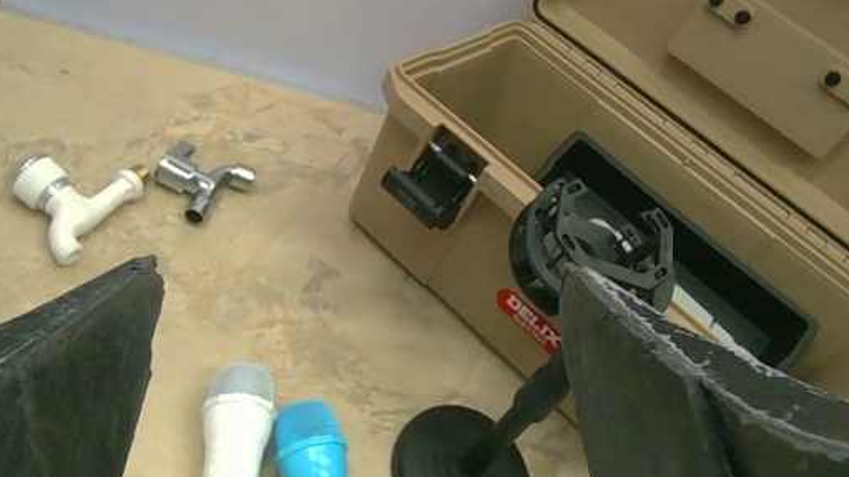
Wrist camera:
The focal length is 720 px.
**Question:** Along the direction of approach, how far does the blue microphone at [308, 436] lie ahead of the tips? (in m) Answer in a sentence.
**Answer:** Counting only the direction the gripper points, the blue microphone at [308, 436] is ahead of the jaw tips by 0.095 m.

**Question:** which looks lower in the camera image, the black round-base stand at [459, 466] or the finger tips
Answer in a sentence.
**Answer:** The black round-base stand at [459, 466] is lower in the camera image.

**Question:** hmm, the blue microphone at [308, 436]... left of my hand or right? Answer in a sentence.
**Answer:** To grasp the blue microphone at [308, 436], the jaws have to slide left.

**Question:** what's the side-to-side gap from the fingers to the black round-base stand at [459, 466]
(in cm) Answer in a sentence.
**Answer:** The left-right offset of the black round-base stand at [459, 466] with respect to the end effector is 5.2 cm right.

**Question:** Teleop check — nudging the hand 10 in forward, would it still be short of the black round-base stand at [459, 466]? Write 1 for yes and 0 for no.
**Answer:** 0

